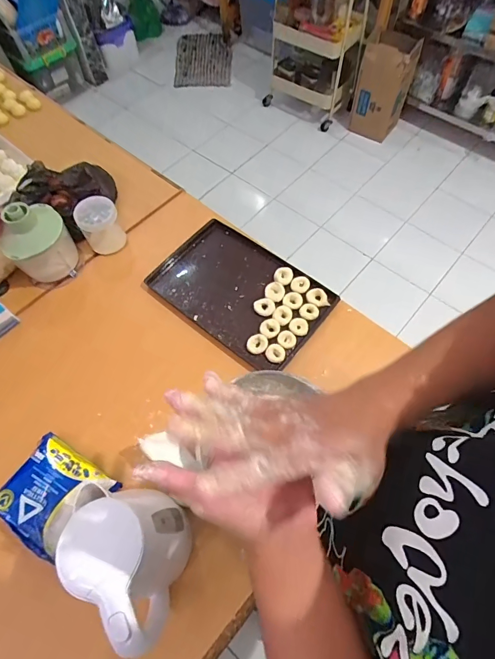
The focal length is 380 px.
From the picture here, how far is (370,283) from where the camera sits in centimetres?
175.4

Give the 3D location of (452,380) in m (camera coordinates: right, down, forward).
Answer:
(0.170, 0.042, 0.314)

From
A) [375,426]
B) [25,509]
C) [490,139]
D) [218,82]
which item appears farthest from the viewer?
[218,82]

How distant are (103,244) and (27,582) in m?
0.650

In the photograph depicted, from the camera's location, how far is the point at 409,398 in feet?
1.035

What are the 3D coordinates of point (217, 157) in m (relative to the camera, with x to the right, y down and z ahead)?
(-0.159, -0.914, 2.020)

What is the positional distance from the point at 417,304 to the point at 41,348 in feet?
5.115

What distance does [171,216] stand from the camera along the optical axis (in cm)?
92.4

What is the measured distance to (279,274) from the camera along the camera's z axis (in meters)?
0.833

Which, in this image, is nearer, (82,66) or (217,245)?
(217,245)

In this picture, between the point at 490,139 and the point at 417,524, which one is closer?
the point at 417,524

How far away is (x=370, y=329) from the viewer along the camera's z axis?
780mm

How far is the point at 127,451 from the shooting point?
2.282 ft

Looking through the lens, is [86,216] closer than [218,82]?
Yes

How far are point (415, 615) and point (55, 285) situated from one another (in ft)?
2.772

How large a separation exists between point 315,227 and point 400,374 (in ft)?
5.004

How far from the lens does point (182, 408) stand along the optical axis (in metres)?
0.278

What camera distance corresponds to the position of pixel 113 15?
2.091 m

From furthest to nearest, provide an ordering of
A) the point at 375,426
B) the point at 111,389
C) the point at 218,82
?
the point at 218,82
the point at 111,389
the point at 375,426

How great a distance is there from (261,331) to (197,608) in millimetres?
475

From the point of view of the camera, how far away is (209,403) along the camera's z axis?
295 millimetres

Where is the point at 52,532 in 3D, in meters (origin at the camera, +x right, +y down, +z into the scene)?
(-0.294, 0.307, 0.572)

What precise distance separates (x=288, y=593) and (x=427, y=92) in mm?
2383
